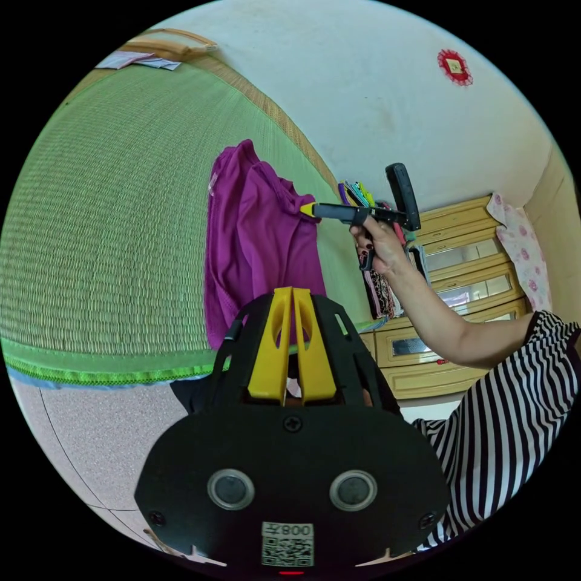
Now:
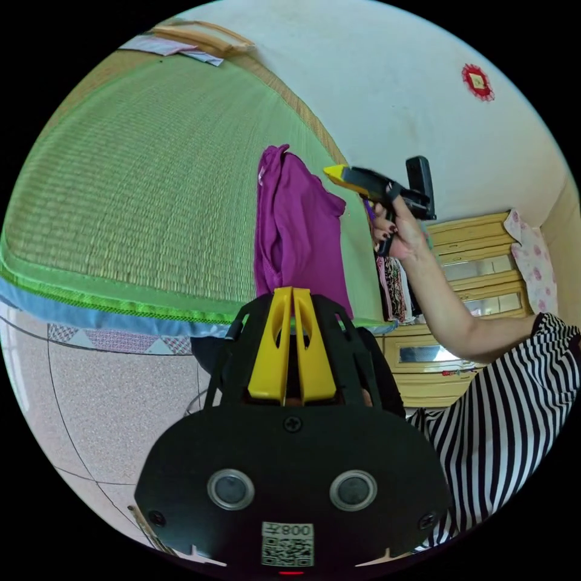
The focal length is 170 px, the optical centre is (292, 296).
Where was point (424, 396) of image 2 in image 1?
[421, 386]
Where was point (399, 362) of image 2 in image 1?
[393, 356]
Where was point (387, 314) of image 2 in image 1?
[375, 312]
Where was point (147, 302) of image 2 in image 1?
[86, 370]
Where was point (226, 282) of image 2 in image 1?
[169, 329]
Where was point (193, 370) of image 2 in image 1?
hidden
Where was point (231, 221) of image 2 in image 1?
[170, 248]
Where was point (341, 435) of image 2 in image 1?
on the gripper
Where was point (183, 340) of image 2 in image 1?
hidden
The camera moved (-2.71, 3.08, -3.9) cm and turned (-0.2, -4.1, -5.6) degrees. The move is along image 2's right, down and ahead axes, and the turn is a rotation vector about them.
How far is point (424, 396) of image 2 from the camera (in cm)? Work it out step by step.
Match in image 1: (421, 386)
Lens distortion: too large to triangulate
Depth by eye ~ 106.1 cm
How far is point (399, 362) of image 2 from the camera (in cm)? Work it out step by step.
Match in image 1: (393, 356)
Lens distortion: too large to triangulate
Depth by eye ~ 124.1 cm
